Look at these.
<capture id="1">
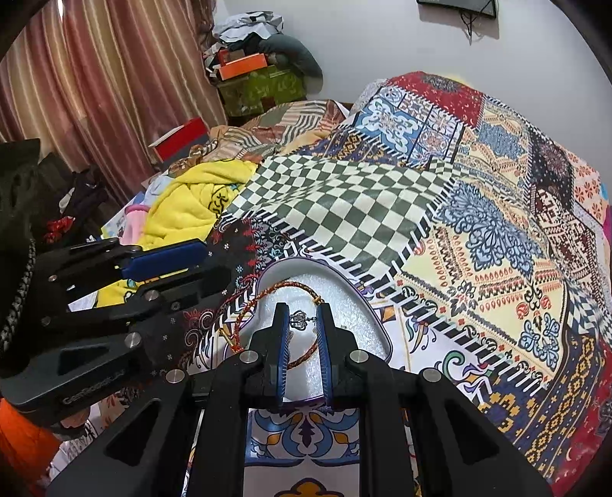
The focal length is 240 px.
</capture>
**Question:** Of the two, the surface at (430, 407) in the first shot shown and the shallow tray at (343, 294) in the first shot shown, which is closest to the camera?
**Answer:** the surface at (430, 407) in the first shot shown

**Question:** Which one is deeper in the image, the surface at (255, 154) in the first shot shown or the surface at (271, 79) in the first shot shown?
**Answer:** the surface at (271, 79) in the first shot shown

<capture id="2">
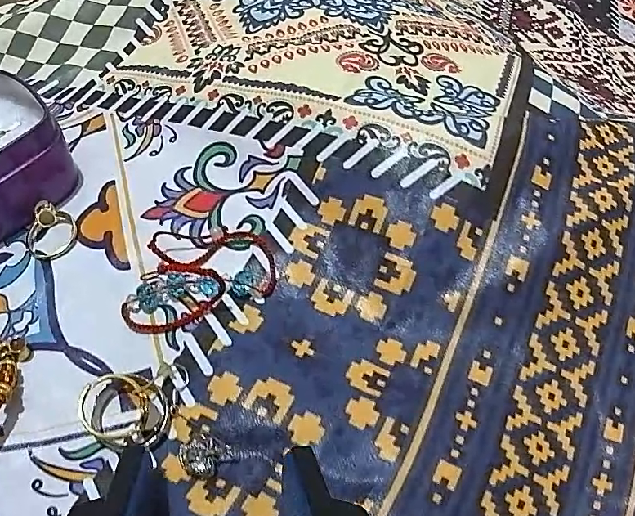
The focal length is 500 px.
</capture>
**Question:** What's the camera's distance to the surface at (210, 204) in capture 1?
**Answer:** 38.6 centimeters

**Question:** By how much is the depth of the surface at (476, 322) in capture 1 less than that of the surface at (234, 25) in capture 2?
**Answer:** 8.7 centimeters

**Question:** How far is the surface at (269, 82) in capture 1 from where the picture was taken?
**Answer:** 118.7 centimeters

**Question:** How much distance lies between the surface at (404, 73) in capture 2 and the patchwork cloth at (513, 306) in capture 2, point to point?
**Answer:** 10.2 centimeters

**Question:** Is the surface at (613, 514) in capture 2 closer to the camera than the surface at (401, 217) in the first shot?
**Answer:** yes

